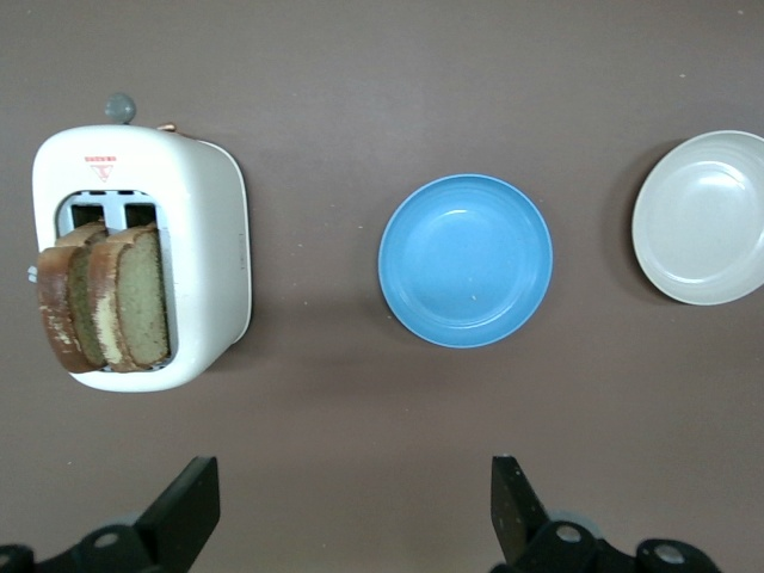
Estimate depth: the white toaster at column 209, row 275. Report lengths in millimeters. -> roughly 398 millimeters
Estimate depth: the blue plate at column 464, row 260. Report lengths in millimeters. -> roughly 541 millimeters
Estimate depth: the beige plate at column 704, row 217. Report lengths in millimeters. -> roughly 536 millimeters
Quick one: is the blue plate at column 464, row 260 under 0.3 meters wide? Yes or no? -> yes
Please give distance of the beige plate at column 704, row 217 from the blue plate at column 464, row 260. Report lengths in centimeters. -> roughly 28.5 centimeters
